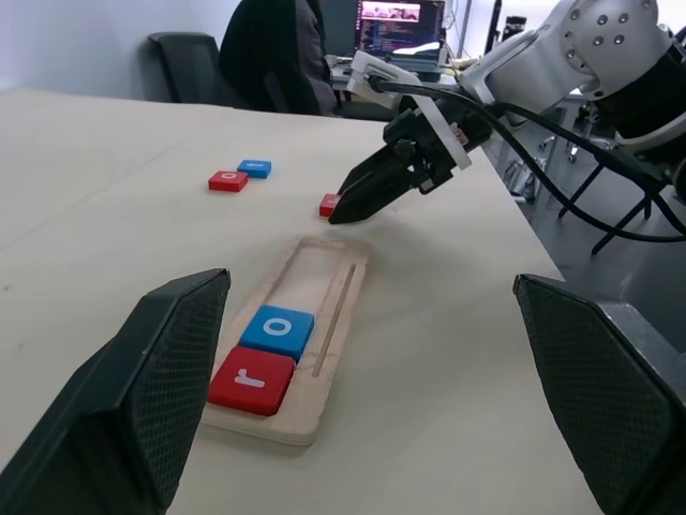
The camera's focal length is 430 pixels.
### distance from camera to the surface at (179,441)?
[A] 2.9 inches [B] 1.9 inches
A

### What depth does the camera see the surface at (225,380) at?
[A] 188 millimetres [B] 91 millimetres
A

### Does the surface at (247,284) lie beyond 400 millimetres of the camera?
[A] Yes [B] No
B

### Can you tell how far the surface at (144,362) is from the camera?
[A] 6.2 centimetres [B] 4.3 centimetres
A

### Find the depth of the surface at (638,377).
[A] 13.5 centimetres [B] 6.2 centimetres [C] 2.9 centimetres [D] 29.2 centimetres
B

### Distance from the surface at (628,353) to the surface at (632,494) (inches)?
0.8 inches

